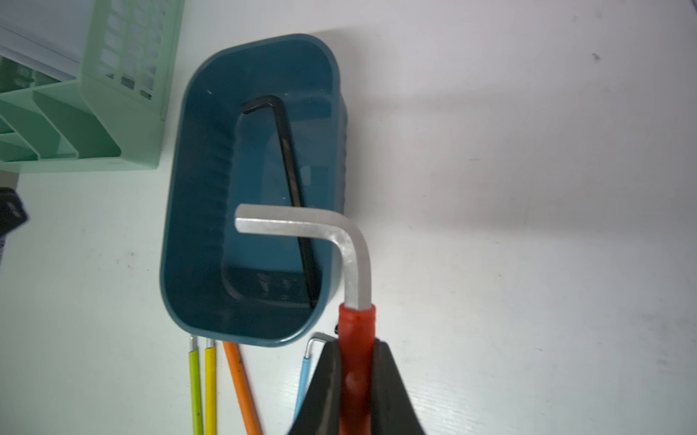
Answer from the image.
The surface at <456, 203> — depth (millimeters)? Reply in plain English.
The surface at <456, 203> sits 225 millimetres from the camera.
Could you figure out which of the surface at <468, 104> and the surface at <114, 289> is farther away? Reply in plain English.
Of the surface at <468, 104> and the surface at <114, 289>, the one sitting further away is the surface at <114, 289>.
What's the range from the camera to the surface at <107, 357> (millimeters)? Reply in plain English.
The depth of the surface at <107, 357> is 309 millimetres.
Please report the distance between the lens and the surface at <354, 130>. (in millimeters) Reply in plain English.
The image puts the surface at <354, 130> at a depth of 259 millimetres.
